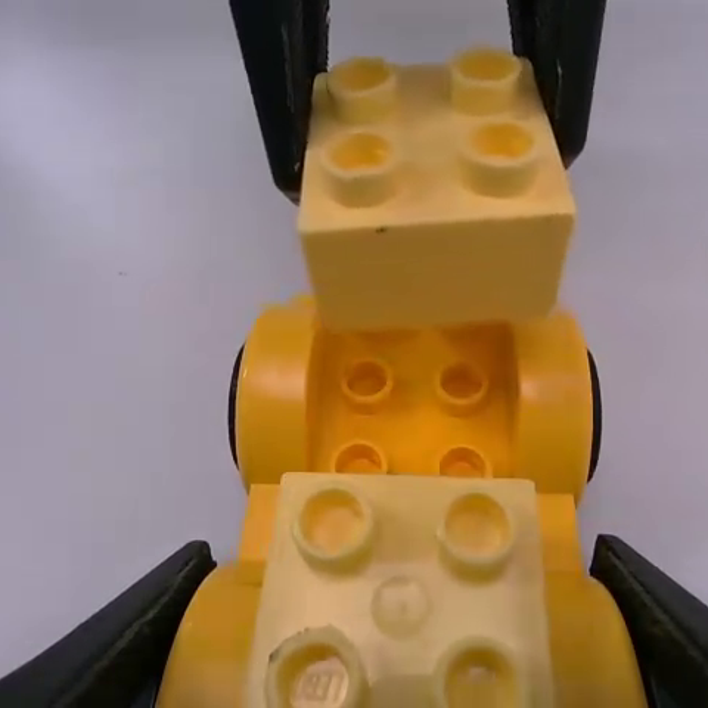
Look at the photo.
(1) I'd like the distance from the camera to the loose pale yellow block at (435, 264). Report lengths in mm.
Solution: Maybe 71 mm.
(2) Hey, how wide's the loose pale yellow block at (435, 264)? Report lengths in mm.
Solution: It's about 32 mm across.
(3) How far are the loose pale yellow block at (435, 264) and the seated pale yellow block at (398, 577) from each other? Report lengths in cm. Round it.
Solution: 4 cm or so.
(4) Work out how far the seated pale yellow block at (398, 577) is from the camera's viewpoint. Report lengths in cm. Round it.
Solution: Maybe 7 cm.
